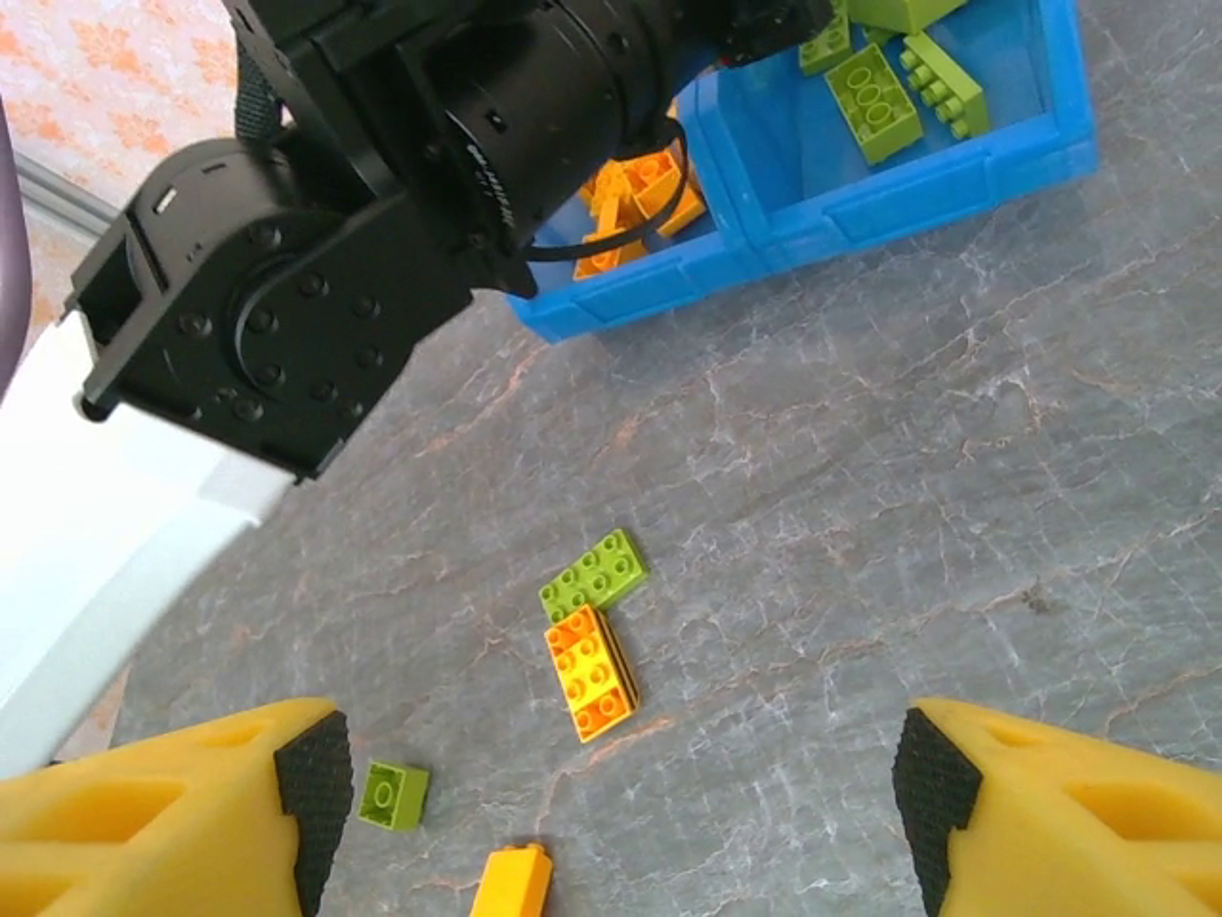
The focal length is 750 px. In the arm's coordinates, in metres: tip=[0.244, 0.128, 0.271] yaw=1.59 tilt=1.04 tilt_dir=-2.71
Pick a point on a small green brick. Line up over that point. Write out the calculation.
Small green brick: pixel (608, 572)
Going straight down, the gripper lands at: (999, 786)
Gap right in the picture ≈ -0.174 m
Gap up in the picture ≈ 0.112 m
Picture right, in the arm's axes = (cos(yaw), sin(yaw)) = (cos(1.59), sin(1.59)) = (-0.019, 1.000)
Picture up, in the arm's axes = (-sin(yaw), cos(yaw)) = (-1.000, -0.019)
Move = gap right × picture right + gap up × picture up = -0.174 × (-0.019, 1.000) + 0.112 × (-1.000, -0.019) = (-0.109, -0.176) m
Target = tip + move = (0.244, 0.128) + (-0.109, -0.176) = (0.135, -0.048) m
Length of the move = √((-0.109)² + (-0.176)²) = 0.207 m
Lined up already (within 0.02 m)? 0.207 ≥ 0.02, so no
